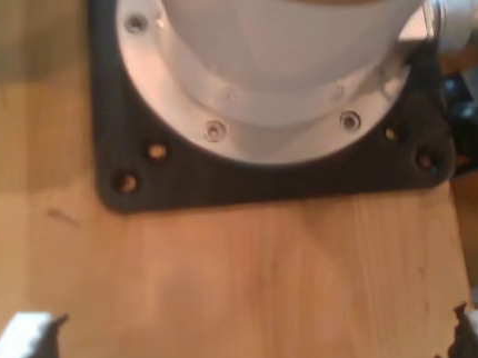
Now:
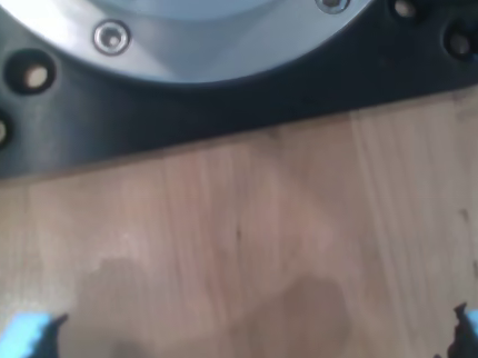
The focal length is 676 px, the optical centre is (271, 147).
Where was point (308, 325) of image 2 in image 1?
[314, 333]
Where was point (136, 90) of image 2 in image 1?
[223, 165]
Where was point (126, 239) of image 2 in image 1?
[201, 262]
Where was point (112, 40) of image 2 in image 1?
[213, 133]
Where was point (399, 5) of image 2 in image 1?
[388, 132]
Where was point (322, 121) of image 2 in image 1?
[334, 200]
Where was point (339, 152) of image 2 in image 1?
[343, 221]
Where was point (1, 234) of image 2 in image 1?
[121, 249]
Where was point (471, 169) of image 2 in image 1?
[427, 241]
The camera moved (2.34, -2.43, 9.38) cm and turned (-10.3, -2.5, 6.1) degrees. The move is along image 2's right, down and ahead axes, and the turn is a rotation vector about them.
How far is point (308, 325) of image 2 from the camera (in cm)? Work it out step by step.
Same point in image 1: (314, 333)
Lens distortion: small
With the camera's turn undone = (314, 333) rotated by (10.3, 2.5, -6.1) degrees = (355, 201)
Disparity in y = 201 - 325 = -124 px
Pixels from centre = 201 - 147 = 54 px
Depth = (focal length × move down - pixels from centre × move ahead) / disparity = (676 × (-2.43) - 54 × 9.38) / (-124) = (-1642.68 - 506.52) / (-124) = -2149.2 / (-124) = 17.3 cm
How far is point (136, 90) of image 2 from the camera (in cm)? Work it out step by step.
Same point in image 1: (223, 165)
Lens distortion: small
With the camera's turn undone = (223, 165) rotated by (10.3, 2.5, -6.1) degrees = (248, 46)
Disparity in x = 248 - 136 = 112 px
Pixels from centre = 248 - 271 = -23 px
Depth = (focal length × move right - pixels from centre × move ahead) / disparity = (676 × 2.34 - (-23) × 9.38) / 112 = (1581.84 - (-215.74)) / 112 = 1797.58 / 112 = 16.0 cm
